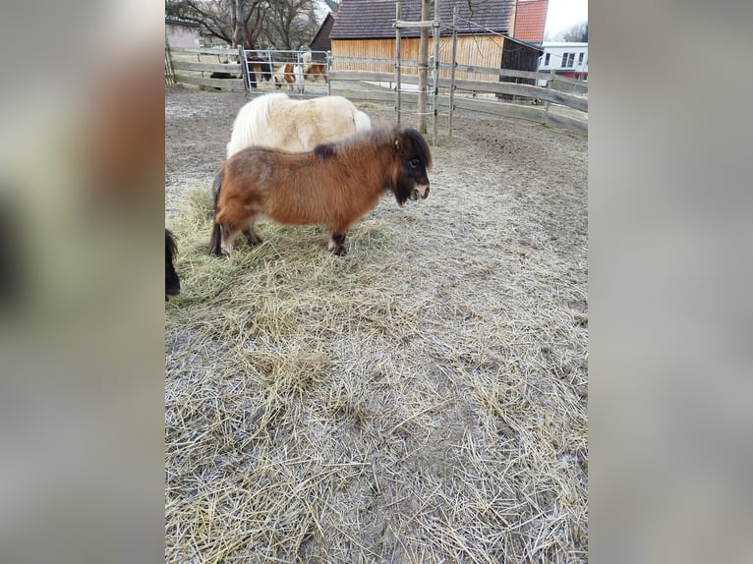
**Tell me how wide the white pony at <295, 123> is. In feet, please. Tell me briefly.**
Side to side, the width of the white pony at <295, 123> is about 1.2 ft.

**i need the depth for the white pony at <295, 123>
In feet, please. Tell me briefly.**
The white pony at <295, 123> is at a depth of 9.5 ft.

